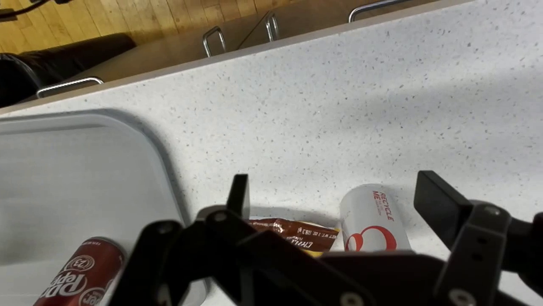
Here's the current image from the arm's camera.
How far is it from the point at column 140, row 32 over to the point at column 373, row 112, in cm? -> 106 centimeters.
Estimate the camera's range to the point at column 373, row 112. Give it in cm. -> 28 centimeters.
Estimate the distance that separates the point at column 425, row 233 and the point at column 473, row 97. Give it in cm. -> 16 centimeters.
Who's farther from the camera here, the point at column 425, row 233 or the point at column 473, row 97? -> The point at column 425, row 233.
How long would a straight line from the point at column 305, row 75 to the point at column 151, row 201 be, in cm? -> 23 centimeters.
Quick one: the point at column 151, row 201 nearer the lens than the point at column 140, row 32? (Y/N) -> Y.
